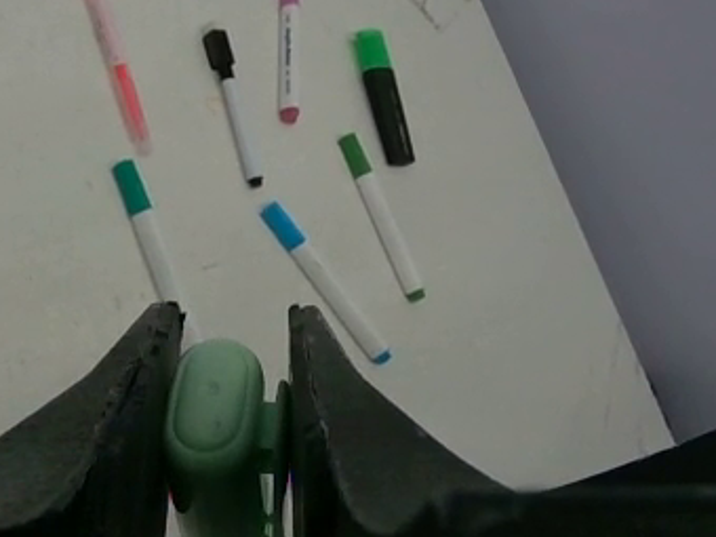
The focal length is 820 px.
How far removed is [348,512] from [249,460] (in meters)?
0.06

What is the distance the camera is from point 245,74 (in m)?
0.53

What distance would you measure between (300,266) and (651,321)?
1.328ft

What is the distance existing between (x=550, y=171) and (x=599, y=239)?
0.09 meters

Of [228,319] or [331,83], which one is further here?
[331,83]

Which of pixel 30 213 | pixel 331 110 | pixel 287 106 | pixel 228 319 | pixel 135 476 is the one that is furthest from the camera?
pixel 331 110

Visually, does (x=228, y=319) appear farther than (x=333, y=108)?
No

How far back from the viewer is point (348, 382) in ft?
0.35

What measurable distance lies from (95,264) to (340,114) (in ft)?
0.75

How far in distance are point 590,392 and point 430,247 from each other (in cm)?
19.0

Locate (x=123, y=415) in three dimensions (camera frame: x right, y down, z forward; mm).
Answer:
(-27, 17, 94)

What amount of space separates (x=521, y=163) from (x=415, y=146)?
0.13 meters

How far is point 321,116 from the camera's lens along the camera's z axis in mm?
563

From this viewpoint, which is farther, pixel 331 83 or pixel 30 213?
pixel 331 83

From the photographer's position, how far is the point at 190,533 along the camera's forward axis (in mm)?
134

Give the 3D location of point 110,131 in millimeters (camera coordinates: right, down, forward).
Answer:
(-138, -76, 444)

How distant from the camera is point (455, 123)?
0.67 meters

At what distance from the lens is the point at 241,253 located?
1.579ft

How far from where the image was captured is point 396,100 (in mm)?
602

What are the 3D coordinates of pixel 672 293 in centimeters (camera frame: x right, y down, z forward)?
(27.8, 2.1, 75.8)

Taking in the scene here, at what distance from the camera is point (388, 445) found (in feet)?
0.29

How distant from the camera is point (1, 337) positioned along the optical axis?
0.37m

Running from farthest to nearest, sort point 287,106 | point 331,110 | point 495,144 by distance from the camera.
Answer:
point 495,144 → point 331,110 → point 287,106
